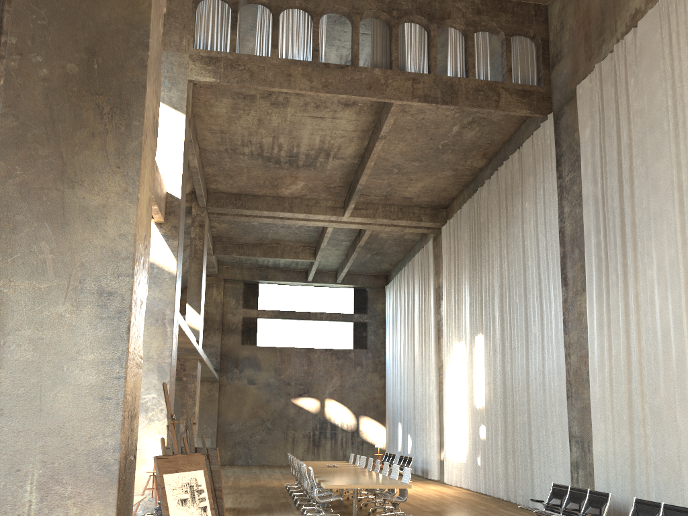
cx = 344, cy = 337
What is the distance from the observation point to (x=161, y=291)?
11.4 metres

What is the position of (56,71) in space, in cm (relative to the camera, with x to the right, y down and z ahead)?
(-231, -214, 474)

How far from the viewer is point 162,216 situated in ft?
36.8

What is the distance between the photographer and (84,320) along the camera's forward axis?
4489mm

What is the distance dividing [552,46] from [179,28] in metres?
8.23

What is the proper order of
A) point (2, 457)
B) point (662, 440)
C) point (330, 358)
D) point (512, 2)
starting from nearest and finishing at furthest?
point (2, 457)
point (662, 440)
point (512, 2)
point (330, 358)

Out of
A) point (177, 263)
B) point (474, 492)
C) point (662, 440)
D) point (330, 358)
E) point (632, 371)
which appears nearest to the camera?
point (662, 440)

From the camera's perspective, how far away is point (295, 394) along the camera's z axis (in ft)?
92.5

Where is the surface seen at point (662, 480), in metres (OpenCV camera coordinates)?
(4.88, 2.18, 9.05)

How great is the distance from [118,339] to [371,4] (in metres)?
11.5

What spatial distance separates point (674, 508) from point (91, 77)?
827cm

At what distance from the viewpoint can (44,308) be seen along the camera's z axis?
446 centimetres

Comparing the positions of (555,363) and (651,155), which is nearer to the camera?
(651,155)

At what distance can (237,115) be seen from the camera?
47.7ft

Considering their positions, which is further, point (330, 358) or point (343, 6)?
point (330, 358)

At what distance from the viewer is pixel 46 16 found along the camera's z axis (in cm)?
480

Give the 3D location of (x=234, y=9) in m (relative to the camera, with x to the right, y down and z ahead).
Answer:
(-2.31, -6.96, 12.49)

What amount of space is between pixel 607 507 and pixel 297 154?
12.0m

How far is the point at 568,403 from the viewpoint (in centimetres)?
1214

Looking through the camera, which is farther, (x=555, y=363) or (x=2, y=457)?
(x=555, y=363)

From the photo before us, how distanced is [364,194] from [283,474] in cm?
1081

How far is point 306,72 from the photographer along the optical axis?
12523mm

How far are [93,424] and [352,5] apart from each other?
1183 centimetres
